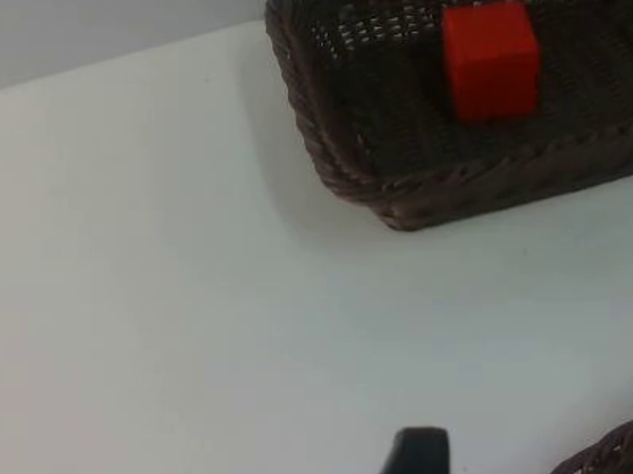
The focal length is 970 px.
- Of the two sideways gaps around the red cube at (x=491, y=59), is the gap to the left border the smaller one?
= no
- If the image were mistakenly rotated a full 360 degrees, which side of centre would the red cube at (x=491, y=59) land on, right or left?
= right
